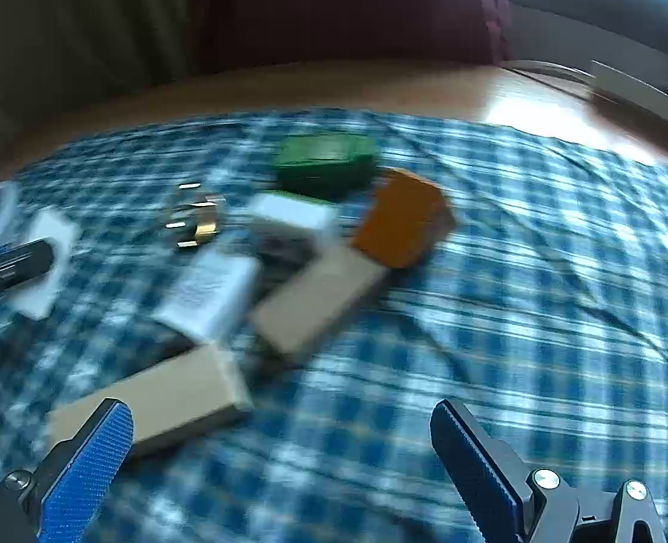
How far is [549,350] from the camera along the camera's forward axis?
170 mm

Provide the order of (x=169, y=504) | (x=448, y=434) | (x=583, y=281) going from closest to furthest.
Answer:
1. (x=448, y=434)
2. (x=169, y=504)
3. (x=583, y=281)

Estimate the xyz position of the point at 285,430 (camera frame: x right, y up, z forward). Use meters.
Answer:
(-0.022, -0.076, 0.162)

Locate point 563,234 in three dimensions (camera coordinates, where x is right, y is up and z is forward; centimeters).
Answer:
(16.1, 2.7, 21.9)

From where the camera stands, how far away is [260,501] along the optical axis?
0.460 feet

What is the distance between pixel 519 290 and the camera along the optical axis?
196 mm

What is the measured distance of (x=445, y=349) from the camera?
180mm

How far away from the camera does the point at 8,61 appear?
1.564 feet

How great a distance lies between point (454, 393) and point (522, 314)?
0.207 feet

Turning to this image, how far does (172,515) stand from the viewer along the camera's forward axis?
136 millimetres

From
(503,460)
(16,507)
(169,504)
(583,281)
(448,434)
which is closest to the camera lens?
(16,507)

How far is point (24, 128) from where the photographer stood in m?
0.598

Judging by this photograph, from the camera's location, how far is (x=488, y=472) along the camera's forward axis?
0.071 meters

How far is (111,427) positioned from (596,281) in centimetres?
25.9

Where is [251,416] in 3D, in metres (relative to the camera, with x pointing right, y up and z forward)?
(-0.039, -0.072, 0.168)

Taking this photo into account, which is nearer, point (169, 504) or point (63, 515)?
point (63, 515)

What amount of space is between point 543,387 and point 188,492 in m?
0.183

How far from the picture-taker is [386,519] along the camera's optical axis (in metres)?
0.131

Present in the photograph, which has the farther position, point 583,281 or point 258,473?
point 583,281

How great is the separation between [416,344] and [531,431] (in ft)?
0.249

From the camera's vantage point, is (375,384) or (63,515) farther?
(375,384)

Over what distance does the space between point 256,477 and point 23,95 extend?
0.960 metres

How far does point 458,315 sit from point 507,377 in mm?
44
